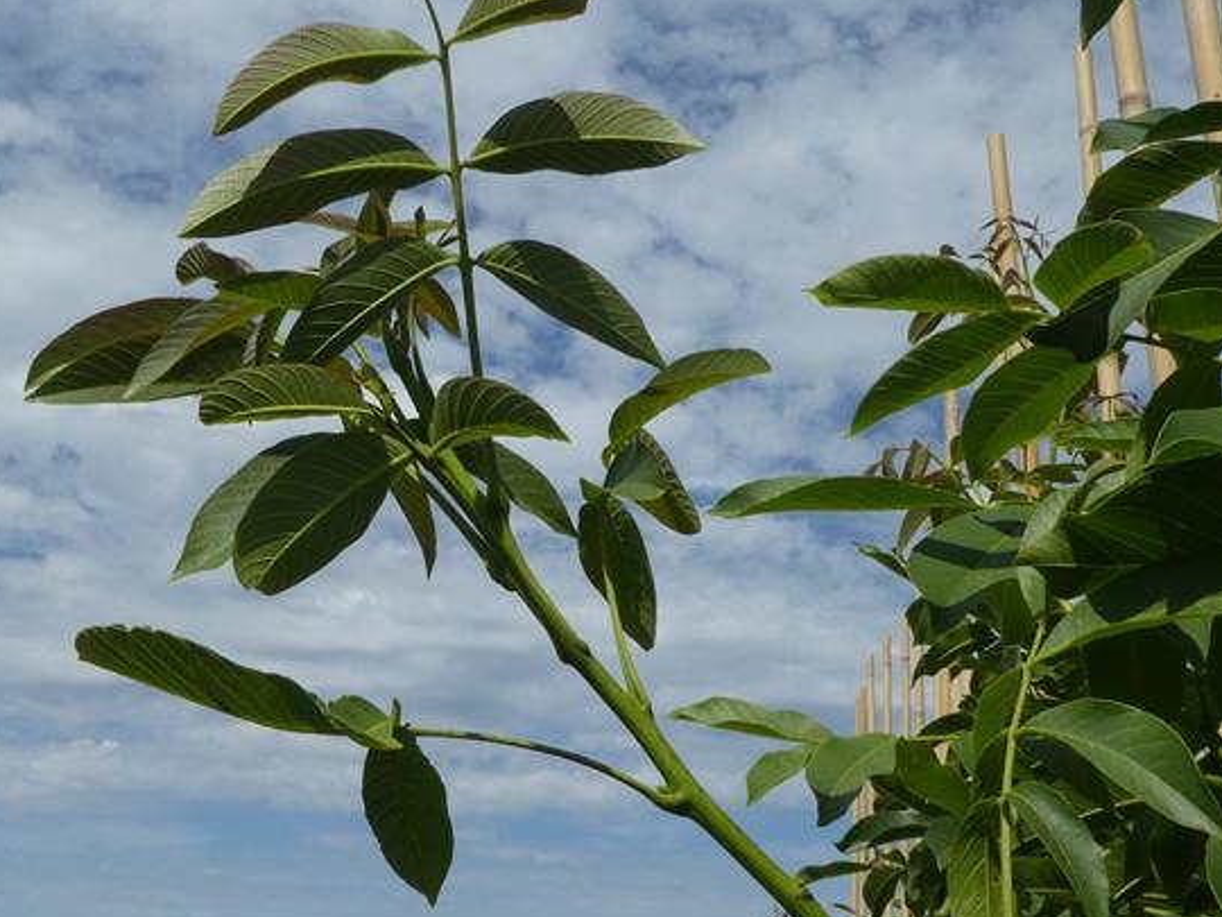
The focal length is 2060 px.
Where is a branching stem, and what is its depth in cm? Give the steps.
Location: (557, 755)
Endpoints: (410, 725), (675, 798)
Size in the image = √((675 - 410)² + (798 - 725)²) = 275 px
Real size ≈ 9.9 cm
Distance = focal length × real size / size in the image = 2060 × 9.9 / 275 = 74.2 cm
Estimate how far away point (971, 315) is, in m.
0.82
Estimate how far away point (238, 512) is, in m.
0.78
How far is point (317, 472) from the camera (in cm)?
76.2
